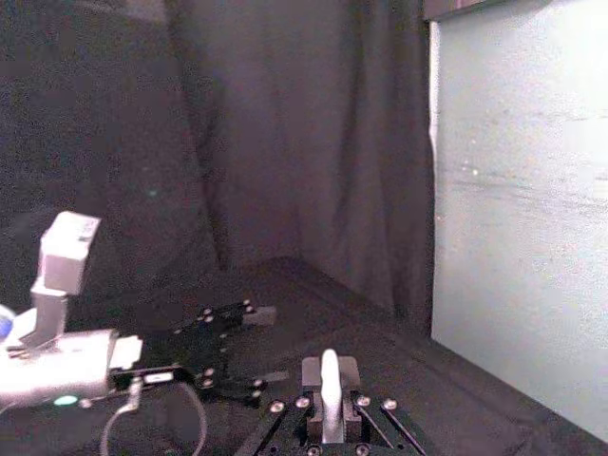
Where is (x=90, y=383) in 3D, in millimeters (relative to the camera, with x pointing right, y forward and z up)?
(-175, 305, -128)

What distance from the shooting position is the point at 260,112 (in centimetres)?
74.4

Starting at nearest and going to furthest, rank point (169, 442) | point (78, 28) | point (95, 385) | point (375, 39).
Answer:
point (95, 385), point (169, 442), point (78, 28), point (375, 39)

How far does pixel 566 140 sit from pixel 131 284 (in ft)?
2.680

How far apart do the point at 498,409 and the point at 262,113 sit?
0.620 m

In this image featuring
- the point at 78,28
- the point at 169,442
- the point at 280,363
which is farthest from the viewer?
the point at 78,28

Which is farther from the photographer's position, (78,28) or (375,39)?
(375,39)

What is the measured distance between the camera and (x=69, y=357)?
304 millimetres

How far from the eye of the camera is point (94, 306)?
719mm

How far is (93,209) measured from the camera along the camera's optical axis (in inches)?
26.75

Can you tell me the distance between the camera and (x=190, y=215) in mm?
752

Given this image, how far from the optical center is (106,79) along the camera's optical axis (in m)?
0.631

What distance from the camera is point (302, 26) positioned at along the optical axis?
70.9 centimetres

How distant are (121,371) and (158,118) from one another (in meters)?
0.495

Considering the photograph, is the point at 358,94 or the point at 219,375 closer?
the point at 219,375

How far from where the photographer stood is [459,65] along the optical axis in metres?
0.720

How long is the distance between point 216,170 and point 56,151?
0.274m

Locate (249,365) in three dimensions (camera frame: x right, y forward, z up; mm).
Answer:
(-73, 505, -185)

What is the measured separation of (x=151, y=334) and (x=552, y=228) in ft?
2.123

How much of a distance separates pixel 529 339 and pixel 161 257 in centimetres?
74.1

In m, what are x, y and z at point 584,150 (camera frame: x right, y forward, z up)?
(0.434, 0.572, 0.120)

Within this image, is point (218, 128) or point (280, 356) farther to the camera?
point (218, 128)

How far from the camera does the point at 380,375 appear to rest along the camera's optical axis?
463 millimetres
